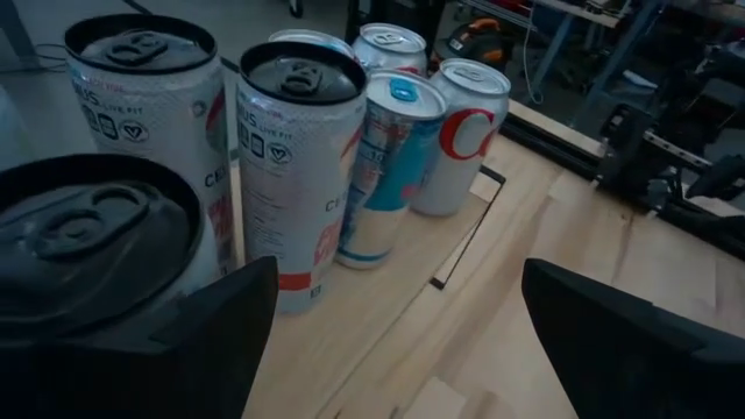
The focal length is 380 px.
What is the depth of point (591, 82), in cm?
334.0
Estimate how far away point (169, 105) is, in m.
0.14
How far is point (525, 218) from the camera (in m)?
0.61
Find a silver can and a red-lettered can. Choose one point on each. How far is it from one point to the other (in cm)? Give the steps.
Silver can: at (472, 85), depth ≈ 26.5 cm
Red-lettered can: at (389, 47), depth ≈ 28.5 cm
Difference across the image ≈ 6.8 cm
Depth difference = 28.5 − 26.5 = 2.0 cm
Total distance = √(difference across the image² + depth difference²) = √(6.8² + 2.0²) = 7.1 cm
